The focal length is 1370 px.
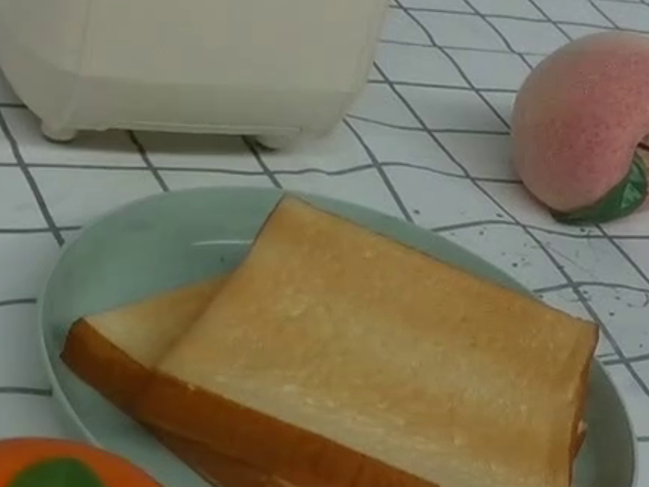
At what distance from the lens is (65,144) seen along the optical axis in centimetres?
50.3

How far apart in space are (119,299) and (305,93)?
12.2 centimetres

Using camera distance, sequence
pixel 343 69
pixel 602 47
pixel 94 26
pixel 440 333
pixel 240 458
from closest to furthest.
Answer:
pixel 240 458 < pixel 440 333 < pixel 94 26 < pixel 343 69 < pixel 602 47

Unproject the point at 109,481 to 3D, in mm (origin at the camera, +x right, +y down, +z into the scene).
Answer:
(-45, 50, 286)

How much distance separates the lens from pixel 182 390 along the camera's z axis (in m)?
0.354

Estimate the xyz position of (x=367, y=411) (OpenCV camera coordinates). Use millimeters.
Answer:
(12, 45, 366)

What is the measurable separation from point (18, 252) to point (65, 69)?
0.066 metres

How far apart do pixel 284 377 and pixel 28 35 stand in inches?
6.73

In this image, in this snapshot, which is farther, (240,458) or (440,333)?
(440,333)

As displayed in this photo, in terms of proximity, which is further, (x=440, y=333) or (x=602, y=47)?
(x=602, y=47)

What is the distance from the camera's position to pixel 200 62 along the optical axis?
480 mm

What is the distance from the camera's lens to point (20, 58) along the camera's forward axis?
0.476 m

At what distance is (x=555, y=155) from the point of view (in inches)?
21.84

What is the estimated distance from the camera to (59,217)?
18.18 inches

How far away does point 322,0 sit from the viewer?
1.582 ft

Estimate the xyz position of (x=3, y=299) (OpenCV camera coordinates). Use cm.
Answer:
(-9.7, 1.7, 41.7)

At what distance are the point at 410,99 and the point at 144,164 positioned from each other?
167 mm

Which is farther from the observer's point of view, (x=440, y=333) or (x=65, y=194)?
(x=65, y=194)

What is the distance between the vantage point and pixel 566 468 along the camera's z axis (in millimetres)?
372

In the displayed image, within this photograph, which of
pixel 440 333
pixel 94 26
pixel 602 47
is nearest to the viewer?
pixel 440 333

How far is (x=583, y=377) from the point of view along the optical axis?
0.409m

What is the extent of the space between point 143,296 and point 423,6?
351 millimetres

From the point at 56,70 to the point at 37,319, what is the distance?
0.314ft
